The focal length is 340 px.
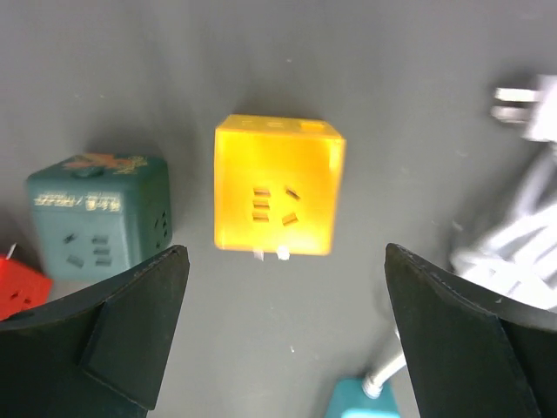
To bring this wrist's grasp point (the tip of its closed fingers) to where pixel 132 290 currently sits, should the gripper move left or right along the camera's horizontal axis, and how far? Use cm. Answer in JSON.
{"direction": "left", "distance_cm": 4.5}

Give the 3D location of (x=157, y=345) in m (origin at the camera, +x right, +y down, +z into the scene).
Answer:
(-0.043, 0.047, 0.116)

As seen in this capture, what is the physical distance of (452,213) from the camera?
0.753 feet

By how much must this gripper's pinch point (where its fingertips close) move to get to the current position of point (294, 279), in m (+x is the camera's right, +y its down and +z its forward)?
(0.007, 0.031, 0.098)

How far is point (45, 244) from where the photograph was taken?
169 millimetres

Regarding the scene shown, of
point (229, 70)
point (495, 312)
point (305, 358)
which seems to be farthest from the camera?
point (305, 358)

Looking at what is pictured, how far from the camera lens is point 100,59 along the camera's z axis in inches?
7.48

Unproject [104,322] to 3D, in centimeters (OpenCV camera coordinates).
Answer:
(-4.5, 2.8, 8.4)

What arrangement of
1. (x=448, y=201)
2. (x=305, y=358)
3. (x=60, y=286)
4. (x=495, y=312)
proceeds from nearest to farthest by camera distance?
1. (x=495, y=312)
2. (x=448, y=201)
3. (x=60, y=286)
4. (x=305, y=358)

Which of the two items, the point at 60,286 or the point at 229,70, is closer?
the point at 229,70

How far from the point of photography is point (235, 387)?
0.287 meters

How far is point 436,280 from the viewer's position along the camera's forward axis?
100mm

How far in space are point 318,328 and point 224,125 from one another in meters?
0.178

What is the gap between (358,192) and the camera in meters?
0.222

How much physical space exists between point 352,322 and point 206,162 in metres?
0.163

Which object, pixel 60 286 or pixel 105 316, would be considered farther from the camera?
pixel 60 286

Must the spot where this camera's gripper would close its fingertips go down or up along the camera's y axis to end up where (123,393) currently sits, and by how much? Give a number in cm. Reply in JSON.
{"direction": "down", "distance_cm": 3.2}

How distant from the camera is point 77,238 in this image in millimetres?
168

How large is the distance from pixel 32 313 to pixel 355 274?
202 millimetres

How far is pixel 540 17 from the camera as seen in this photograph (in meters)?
0.186

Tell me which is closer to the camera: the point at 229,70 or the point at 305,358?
the point at 229,70

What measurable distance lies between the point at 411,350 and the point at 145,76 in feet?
0.630

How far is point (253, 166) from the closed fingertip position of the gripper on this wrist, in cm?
4.2

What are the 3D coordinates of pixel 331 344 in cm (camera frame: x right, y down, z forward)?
(3.9, 10.8, 27.1)

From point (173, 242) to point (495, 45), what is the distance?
232mm

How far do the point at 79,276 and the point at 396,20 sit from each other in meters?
0.219

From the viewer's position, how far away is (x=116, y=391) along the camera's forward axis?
0.090m
